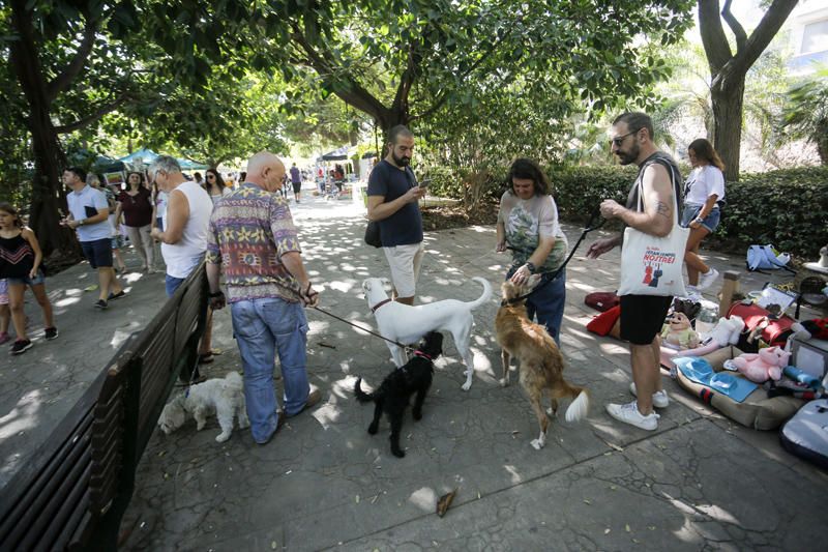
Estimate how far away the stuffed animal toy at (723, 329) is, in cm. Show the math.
Edge pixels: (706, 340), (744, 322)
Actual size ≈ 37.7 cm
Size in pixels = √((744 - 706)² + (340 - 322)²) = 42 px
Focal length ≈ 400 px
Depth = focal length · actual size / size in pixels = 400 · 37.7 / 42 = 359.0 cm
